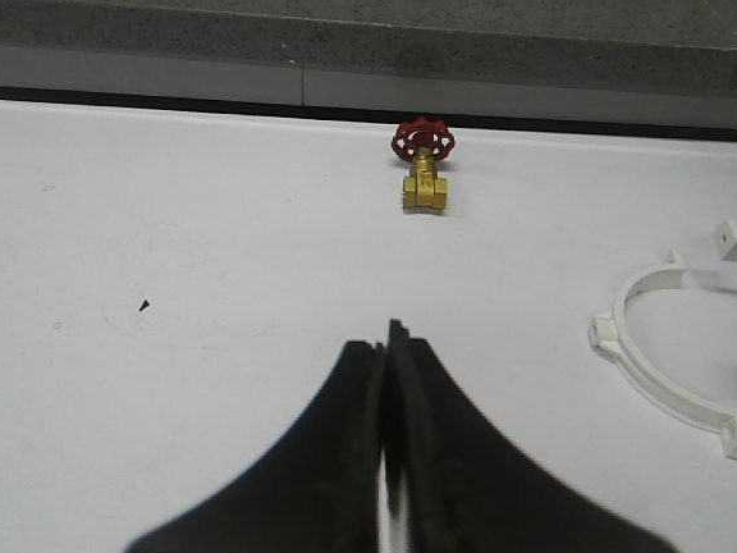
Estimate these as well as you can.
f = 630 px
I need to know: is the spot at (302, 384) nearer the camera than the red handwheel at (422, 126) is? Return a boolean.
true
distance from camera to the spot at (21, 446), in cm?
Estimated at 34.7 centimeters.
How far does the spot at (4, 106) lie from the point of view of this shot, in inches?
Close to 21.9 inches.
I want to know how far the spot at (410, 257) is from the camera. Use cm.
About 45.8 centimeters from the camera.
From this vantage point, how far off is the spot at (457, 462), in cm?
Close to 7.8 centimeters.
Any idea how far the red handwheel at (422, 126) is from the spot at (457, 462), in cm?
They're about 44.6 centimeters apart.
